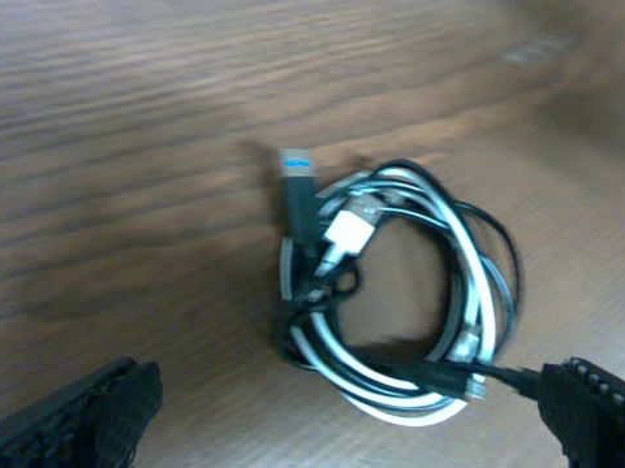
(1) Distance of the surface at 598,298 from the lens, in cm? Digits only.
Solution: 23.3
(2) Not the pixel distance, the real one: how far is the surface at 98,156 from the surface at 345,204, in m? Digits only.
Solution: 0.110
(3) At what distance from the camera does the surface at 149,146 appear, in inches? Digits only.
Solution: 7.9
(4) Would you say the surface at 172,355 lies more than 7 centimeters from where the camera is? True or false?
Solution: True
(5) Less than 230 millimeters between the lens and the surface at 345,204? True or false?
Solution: True
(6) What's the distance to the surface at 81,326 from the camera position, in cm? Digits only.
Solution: 16.7
